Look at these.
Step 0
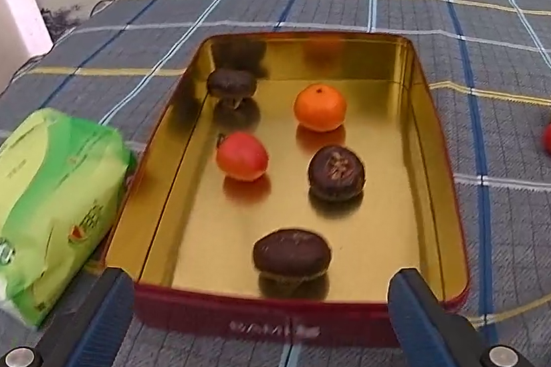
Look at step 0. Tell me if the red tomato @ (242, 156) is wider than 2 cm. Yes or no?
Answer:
yes
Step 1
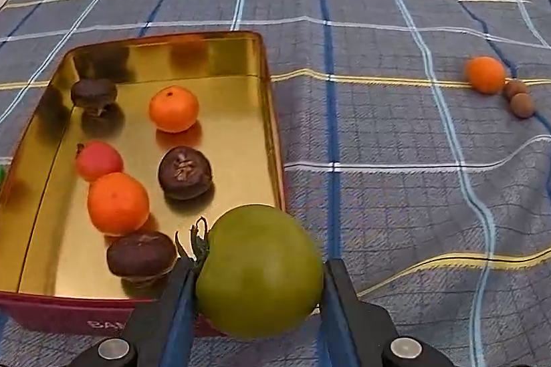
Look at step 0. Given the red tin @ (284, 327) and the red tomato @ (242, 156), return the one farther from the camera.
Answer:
the red tomato
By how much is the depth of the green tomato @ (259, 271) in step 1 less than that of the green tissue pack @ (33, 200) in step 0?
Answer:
11.8 cm
